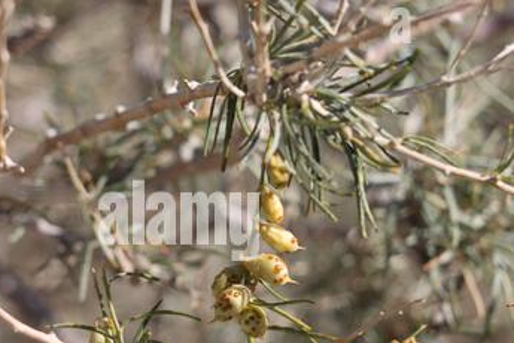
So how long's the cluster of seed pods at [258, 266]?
31 mm.
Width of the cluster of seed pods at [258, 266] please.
12 mm.
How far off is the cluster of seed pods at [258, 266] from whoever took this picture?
274 mm.
